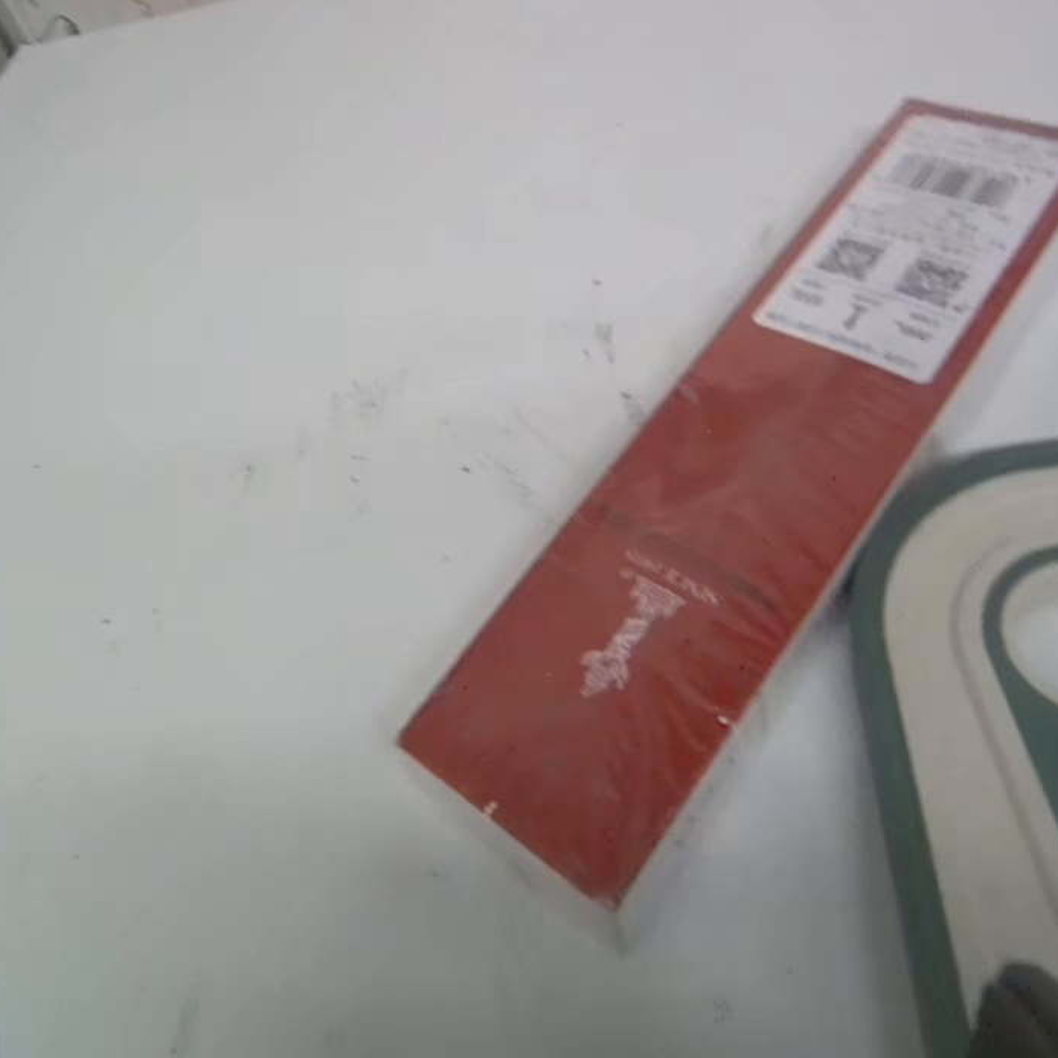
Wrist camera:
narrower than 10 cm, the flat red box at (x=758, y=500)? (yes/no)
Yes
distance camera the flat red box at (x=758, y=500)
The camera is 8.0 in from the flat red box at (x=758, y=500).
